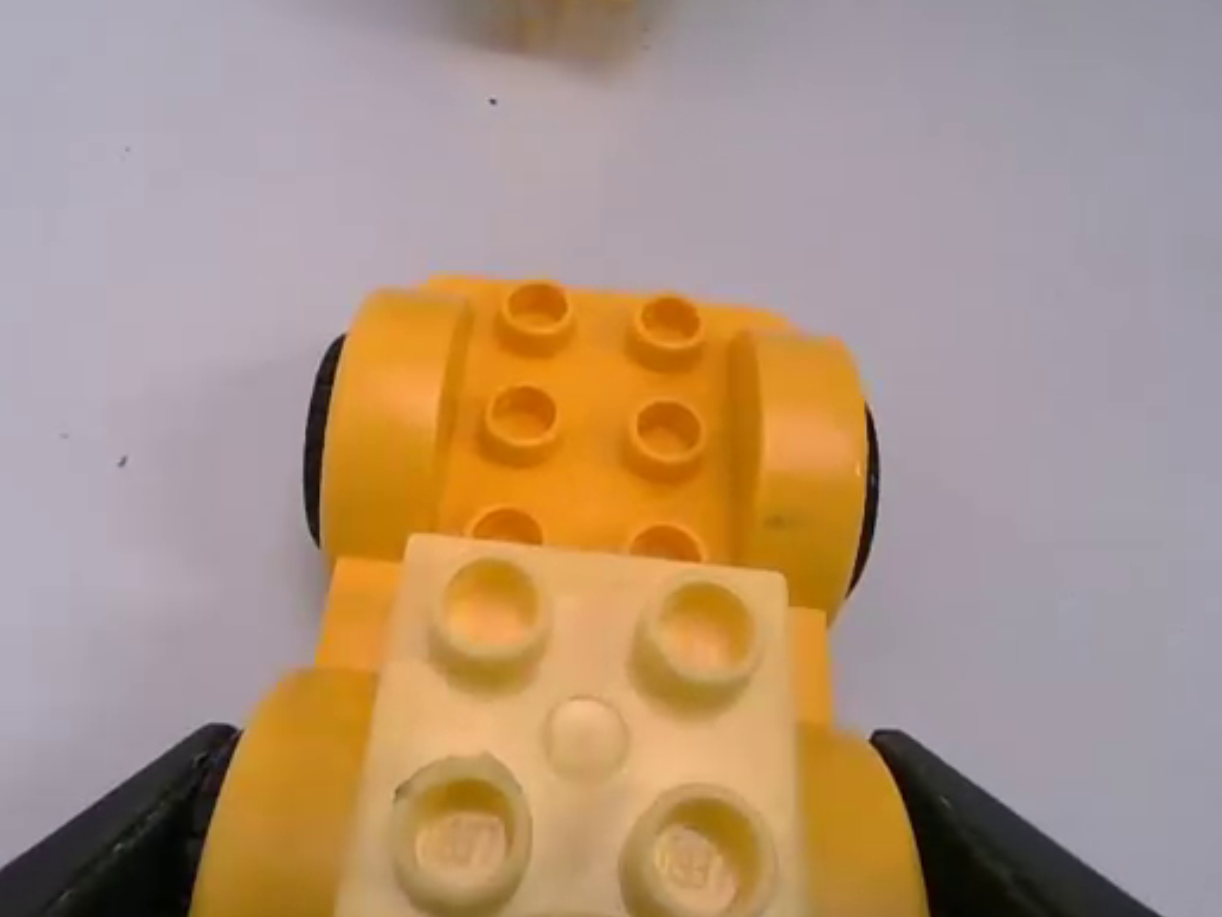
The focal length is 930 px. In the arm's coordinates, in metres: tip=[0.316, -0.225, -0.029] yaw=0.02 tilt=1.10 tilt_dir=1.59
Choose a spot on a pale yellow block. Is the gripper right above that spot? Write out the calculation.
Pale yellow block: at (579, 832)
Spot straight below the gripper: (548, 780)
Offset right in the image ≈ 0.002 m
Offset up in the image ≈ -0.012 m
Image right, in the arm's axes = (cos(yaw), sin(yaw)) = (cos(0.02), sin(0.02)) = (1.000, 0.020)
Image up, in the arm's axes = (-sin(yaw), cos(yaw)) = (-0.020, 1.000)
Move = offset right * image right + offset up * image up = 0.002 * (1.000, 0.020) + (-0.012) * (-0.020, 1.000) = (0.002, -0.012) m
Goal = tip + move = (0.316, -0.225) + (0.002, -0.012) = (0.318, -0.237) m
Distance to move = sqrt(0.002^2 + (-0.012)^2) = 0.012 m
Lined up (within 0.02 m)? 0.012 < 0.02, so yes
